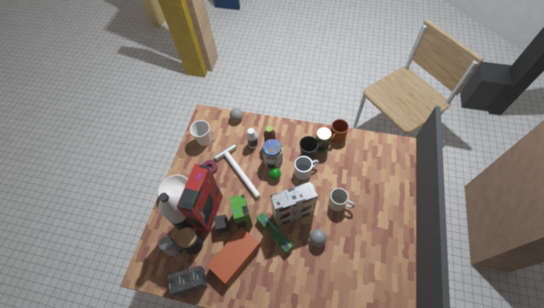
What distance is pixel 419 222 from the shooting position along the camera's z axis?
1265 millimetres

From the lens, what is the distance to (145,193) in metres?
2.38

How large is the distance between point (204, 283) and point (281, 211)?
39.0cm

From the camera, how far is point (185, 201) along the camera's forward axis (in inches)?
42.60

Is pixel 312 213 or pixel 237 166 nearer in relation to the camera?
pixel 312 213

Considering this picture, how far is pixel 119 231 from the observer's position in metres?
2.24

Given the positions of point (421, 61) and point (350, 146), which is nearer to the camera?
point (350, 146)

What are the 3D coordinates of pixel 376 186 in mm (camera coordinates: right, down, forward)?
(457, 142, 1389)

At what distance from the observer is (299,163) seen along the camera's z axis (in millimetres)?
1444

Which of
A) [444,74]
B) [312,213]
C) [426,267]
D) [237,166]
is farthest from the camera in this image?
[444,74]

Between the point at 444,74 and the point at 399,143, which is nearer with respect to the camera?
the point at 399,143

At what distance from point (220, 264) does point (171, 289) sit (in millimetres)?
189

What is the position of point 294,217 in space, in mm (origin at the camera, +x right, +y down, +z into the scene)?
(93, 258, 1291)

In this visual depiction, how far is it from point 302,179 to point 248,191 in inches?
9.68

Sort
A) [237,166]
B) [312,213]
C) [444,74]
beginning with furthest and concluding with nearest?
[444,74] > [237,166] > [312,213]

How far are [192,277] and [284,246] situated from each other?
36.2 cm

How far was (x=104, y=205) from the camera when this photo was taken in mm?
2347

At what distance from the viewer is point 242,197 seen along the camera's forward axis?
1229 mm

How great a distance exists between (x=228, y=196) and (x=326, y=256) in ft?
1.60

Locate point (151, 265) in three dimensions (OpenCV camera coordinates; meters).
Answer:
(-0.482, 0.444, 1.261)

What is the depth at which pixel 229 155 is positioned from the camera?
4.818 feet

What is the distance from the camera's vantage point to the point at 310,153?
1.40 metres

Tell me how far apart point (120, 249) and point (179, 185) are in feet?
3.62
